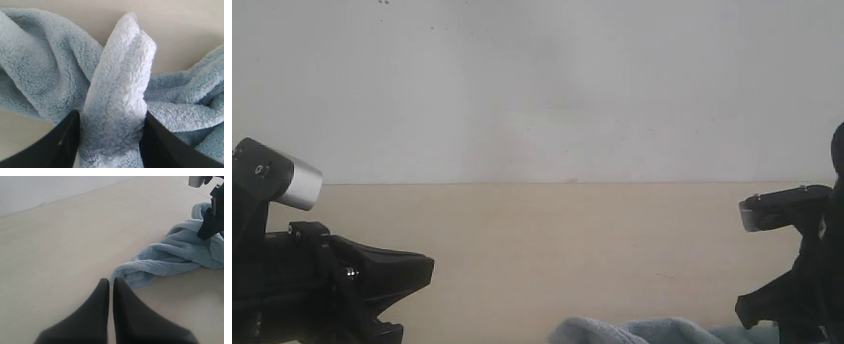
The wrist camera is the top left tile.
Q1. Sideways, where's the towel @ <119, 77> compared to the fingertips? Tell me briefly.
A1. For the towel @ <119, 77>: 0.005 m right.

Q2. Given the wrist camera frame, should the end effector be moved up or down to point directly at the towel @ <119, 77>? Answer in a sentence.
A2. That's a move up.

